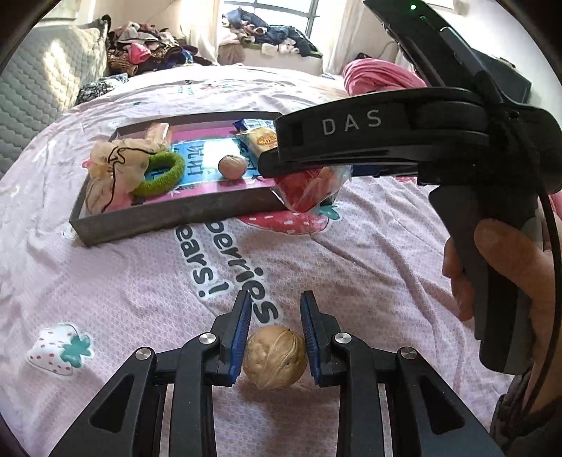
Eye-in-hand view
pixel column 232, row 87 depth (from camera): 54.1 centimetres
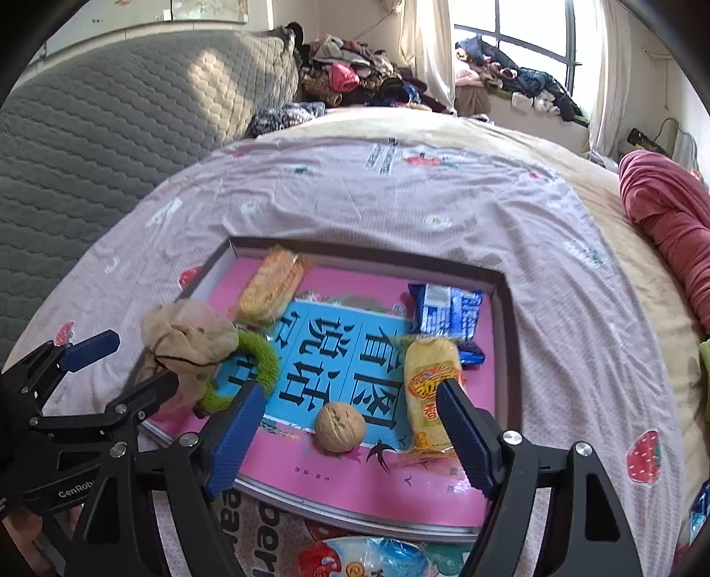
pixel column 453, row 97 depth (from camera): 156.1 centimetres
